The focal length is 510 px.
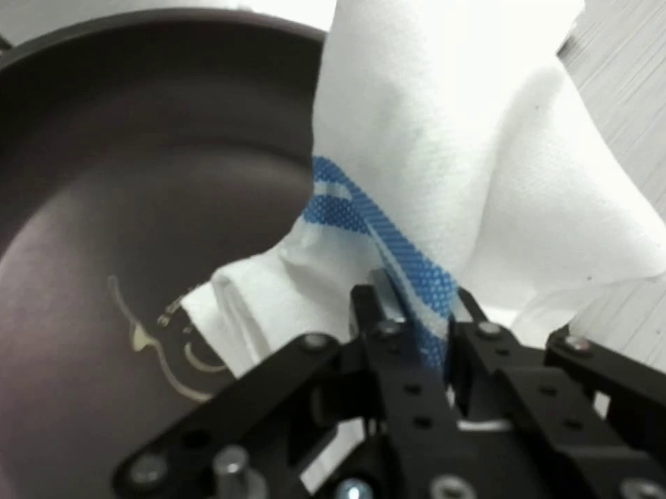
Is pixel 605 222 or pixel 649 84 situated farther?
pixel 649 84

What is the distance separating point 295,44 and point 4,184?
0.529ft

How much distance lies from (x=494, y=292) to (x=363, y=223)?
0.050 meters

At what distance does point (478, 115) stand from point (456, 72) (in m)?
0.014

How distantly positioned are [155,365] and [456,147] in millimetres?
183

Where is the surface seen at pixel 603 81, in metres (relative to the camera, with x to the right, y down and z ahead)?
(0.169, -0.106, 0.326)

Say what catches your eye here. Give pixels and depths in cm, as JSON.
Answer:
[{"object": "folded white tea towel", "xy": [416, 104], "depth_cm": 14.4}]

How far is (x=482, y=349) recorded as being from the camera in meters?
0.123

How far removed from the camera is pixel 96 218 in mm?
261

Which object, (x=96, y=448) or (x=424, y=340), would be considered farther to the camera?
(x=96, y=448)

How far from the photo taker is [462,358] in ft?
0.434

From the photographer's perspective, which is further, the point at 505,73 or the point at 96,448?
the point at 96,448

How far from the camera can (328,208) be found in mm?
173

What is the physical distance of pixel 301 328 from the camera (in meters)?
0.181

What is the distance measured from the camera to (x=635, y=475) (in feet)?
0.253

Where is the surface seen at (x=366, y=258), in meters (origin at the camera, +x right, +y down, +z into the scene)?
(0.011, 0.003, 0.170)

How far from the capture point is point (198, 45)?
0.813 ft

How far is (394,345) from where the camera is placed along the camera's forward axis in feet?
0.399
